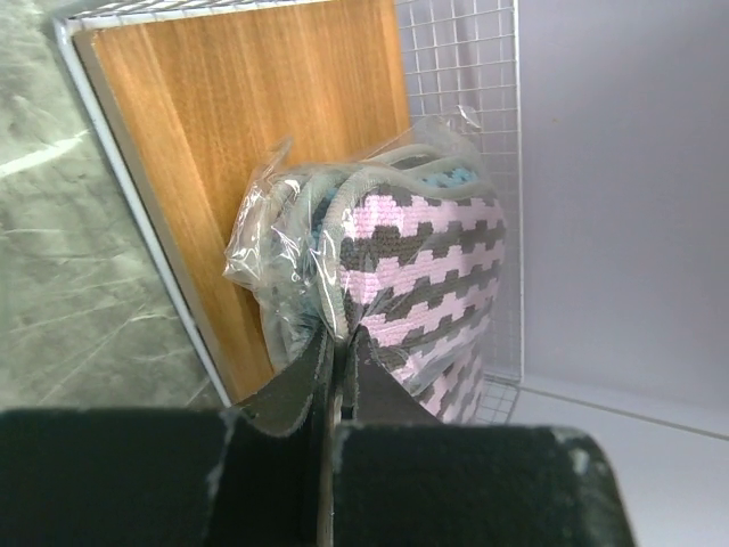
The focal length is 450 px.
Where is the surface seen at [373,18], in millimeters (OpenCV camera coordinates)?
(6, -142, 245)

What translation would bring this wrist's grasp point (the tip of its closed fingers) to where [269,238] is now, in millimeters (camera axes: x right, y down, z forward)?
(-24, -30, -4)

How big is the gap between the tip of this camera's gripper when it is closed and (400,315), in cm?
2.0

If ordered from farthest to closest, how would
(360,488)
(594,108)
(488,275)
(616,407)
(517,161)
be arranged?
(616,407), (517,161), (594,108), (488,275), (360,488)

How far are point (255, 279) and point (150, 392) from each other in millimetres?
68

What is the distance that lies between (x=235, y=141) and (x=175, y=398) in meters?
0.107

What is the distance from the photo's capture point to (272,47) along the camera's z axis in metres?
0.186

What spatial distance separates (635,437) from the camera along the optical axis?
33.1 centimetres

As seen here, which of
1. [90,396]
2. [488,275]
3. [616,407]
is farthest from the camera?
[616,407]

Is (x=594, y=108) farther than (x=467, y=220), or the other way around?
(x=594, y=108)

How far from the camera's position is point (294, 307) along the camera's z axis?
0.146 m

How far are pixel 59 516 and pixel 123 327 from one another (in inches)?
5.79

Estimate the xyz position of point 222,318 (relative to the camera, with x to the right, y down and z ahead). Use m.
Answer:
(-0.057, 0.017, 0.182)

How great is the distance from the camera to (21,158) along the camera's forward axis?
0.421ft

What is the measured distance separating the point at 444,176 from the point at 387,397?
107 millimetres

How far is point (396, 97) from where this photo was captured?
0.901 feet

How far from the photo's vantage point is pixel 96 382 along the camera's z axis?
154 millimetres

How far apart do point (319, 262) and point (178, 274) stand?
0.069m

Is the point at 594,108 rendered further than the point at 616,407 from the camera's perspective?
No

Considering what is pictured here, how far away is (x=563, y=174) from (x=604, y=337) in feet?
0.407

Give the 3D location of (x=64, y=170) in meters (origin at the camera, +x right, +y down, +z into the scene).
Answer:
(-0.093, -0.033, 0.138)

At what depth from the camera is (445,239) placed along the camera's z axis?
163 millimetres

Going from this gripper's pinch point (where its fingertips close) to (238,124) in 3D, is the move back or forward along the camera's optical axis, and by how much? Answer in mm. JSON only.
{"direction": "forward", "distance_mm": 25}

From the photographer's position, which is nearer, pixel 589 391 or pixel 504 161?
pixel 504 161

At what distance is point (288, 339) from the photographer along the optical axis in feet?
0.506

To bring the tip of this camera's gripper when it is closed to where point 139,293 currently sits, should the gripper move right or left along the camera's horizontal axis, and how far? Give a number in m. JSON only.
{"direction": "left", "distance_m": 0.077}

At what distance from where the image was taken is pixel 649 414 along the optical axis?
32.7 cm
